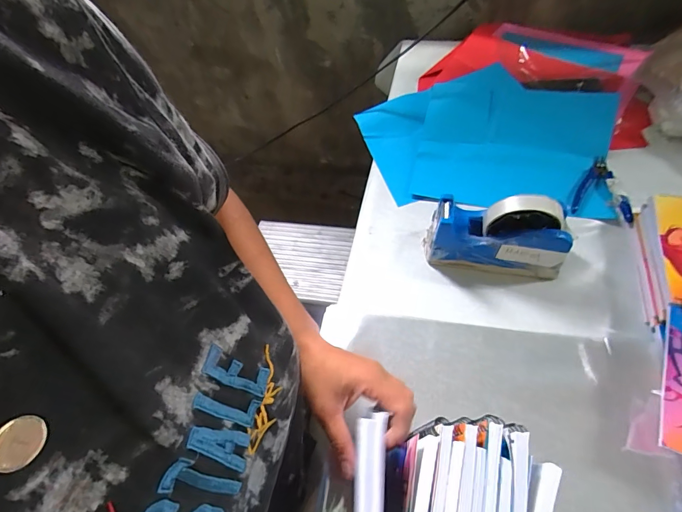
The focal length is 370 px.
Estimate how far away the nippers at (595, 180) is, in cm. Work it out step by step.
Endpoints: (596, 159), (631, 226)
Physical size ≈ 10.6 cm
Size in pixels = √((631 − 596)² + (226 − 159)²) = 76 px
Depth = focal length × physical size ÷ size in pixels = 370 × 10.6 ÷ 76 = 51.6 cm
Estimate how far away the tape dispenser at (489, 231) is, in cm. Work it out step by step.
Endpoints: (430, 223), (573, 242)
Physical size ≈ 17.5 cm
Size in pixels = √((573 − 430)² + (242 − 223)²) = 144 px
Depth = focal length × physical size ÷ size in pixels = 370 × 17.5 ÷ 144 = 45.0 cm
